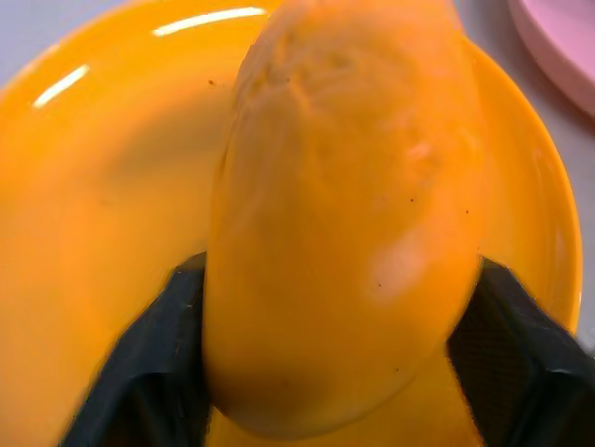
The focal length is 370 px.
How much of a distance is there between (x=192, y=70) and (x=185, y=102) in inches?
0.66

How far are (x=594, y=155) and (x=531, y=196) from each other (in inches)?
1.88

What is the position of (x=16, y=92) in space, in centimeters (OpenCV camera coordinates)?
(-10.6, -5.0, 13.6)

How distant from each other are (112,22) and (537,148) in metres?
0.17

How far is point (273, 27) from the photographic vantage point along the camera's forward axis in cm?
7.1

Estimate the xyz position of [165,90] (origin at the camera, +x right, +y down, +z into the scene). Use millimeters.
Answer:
(-56, -57, 155)

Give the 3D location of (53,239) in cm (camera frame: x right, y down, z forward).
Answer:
(-8.6, 0.5, 12.8)

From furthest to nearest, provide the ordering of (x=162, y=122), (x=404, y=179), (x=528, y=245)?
(x=162, y=122), (x=528, y=245), (x=404, y=179)

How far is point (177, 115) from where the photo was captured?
5.94 inches

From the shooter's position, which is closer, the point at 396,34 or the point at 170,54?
the point at 396,34

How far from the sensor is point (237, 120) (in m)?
0.07

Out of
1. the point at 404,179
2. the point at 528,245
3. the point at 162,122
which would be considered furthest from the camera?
the point at 162,122

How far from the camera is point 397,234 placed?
5.7 cm

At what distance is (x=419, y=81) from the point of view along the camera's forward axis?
0.06 m

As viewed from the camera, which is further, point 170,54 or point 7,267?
point 170,54

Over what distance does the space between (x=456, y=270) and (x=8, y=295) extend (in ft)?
0.44

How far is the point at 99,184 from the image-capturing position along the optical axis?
13.8 cm

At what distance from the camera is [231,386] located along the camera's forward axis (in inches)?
2.49

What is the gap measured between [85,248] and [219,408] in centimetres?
8.9

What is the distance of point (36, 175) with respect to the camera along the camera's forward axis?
0.446ft

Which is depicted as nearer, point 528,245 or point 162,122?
point 528,245

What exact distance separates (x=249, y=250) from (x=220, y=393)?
0.03m

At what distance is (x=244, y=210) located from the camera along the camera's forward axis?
61 millimetres
